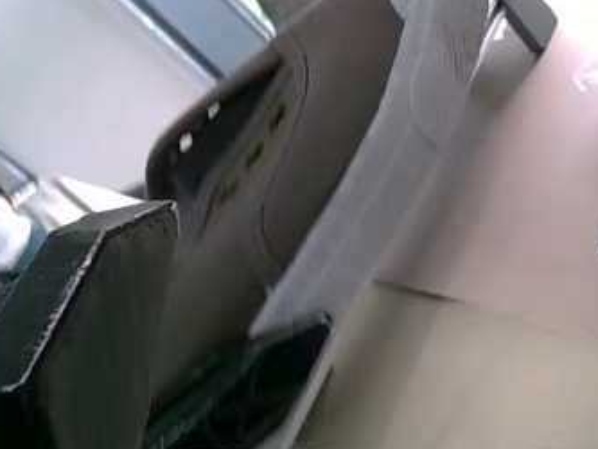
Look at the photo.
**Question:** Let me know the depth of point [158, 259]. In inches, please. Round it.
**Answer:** 4 in or so.

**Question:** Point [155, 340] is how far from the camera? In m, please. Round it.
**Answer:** 0.10 m.

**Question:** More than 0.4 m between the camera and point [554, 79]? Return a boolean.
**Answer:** True

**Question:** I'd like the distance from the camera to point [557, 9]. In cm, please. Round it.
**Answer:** It's about 60 cm away.

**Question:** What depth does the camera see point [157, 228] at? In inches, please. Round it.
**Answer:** I'd estimate 4 in.

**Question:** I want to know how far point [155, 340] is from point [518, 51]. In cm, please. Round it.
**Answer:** approx 57 cm

